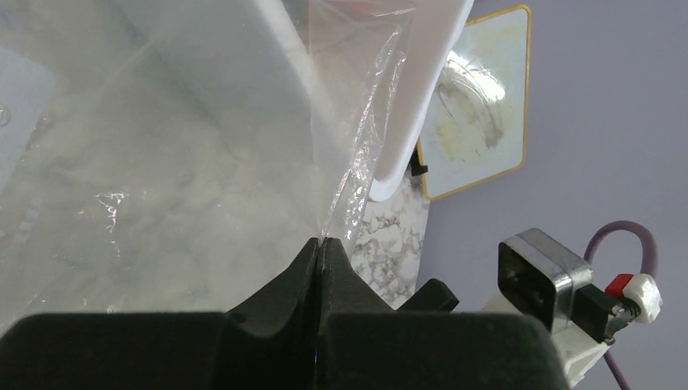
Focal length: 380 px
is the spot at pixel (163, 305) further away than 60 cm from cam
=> No.
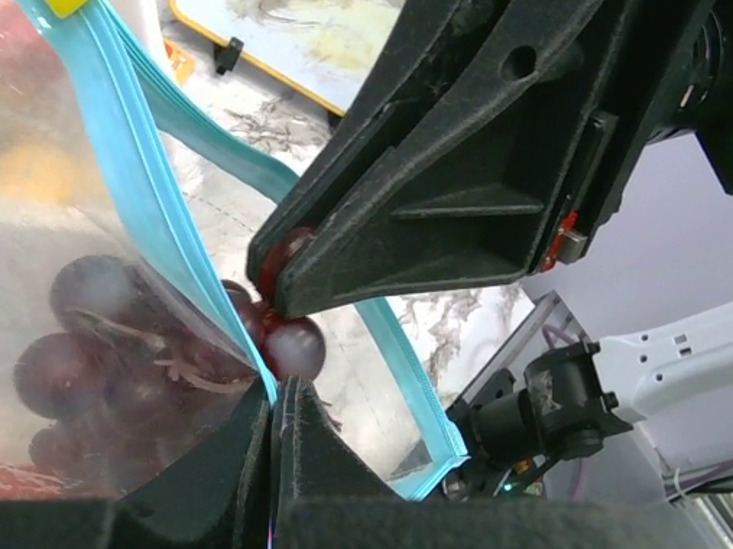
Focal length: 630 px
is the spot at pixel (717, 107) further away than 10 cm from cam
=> Yes.
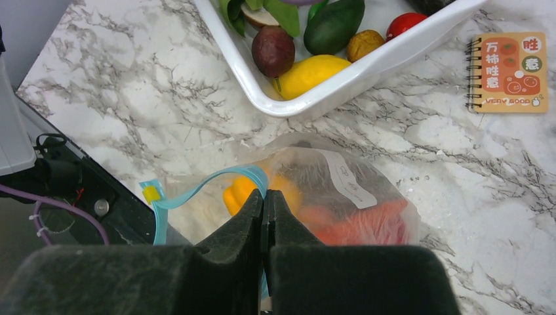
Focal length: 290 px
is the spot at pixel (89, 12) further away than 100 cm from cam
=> No.
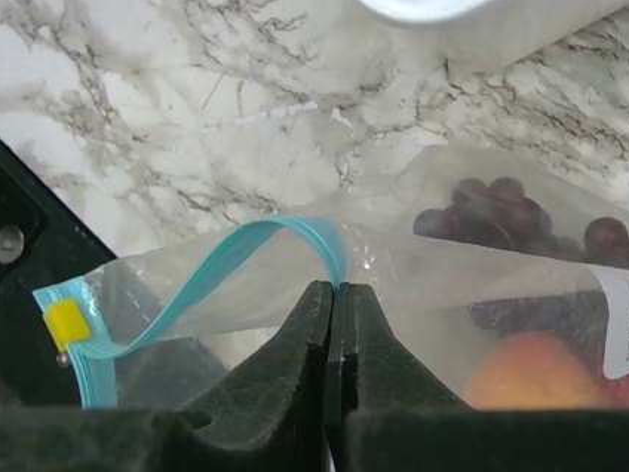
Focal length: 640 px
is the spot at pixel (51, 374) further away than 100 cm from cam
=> No.
